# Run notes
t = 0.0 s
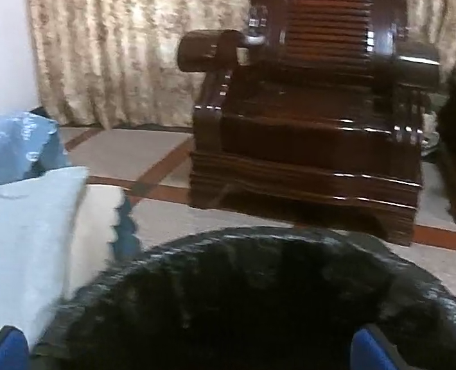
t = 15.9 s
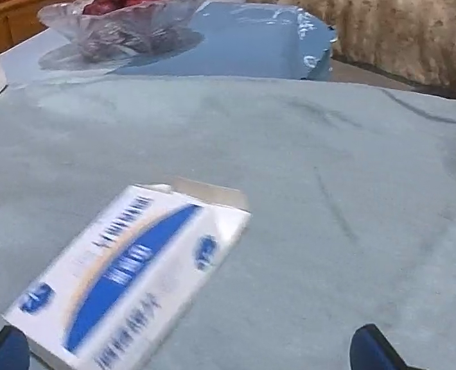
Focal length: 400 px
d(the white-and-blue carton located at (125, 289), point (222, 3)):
86 centimeters
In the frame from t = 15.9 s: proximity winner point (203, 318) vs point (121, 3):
point (203, 318)
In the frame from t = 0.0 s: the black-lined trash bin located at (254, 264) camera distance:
37 centimeters
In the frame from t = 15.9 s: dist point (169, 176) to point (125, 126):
10 centimeters
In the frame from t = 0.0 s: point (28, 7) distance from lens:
218 centimeters
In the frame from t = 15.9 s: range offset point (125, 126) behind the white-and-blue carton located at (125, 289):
19 centimeters
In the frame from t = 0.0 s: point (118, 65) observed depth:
219 centimeters
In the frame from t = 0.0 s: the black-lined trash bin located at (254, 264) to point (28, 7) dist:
258 centimeters
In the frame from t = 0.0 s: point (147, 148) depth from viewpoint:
200 centimeters
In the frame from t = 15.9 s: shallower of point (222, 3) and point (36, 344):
point (36, 344)
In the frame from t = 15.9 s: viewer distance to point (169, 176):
28 centimeters
